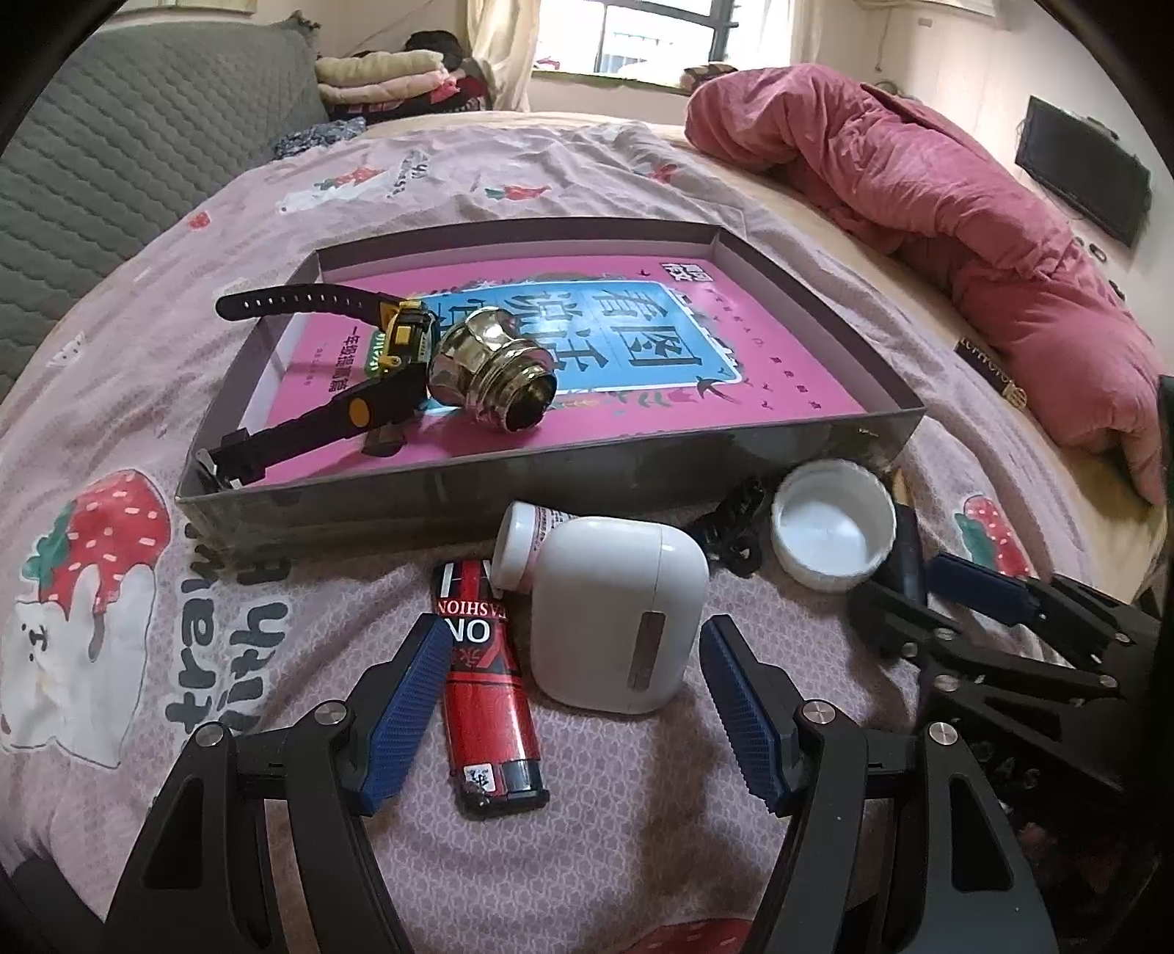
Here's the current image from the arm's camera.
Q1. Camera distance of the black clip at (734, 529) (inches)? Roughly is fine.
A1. 6

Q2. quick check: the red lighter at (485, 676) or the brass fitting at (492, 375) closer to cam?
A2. red lighter

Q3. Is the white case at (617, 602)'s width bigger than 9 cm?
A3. nope

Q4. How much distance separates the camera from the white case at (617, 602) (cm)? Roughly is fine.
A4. 10

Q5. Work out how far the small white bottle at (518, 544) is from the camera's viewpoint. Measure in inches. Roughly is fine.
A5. 5

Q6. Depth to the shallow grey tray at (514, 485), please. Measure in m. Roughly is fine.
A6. 0.13

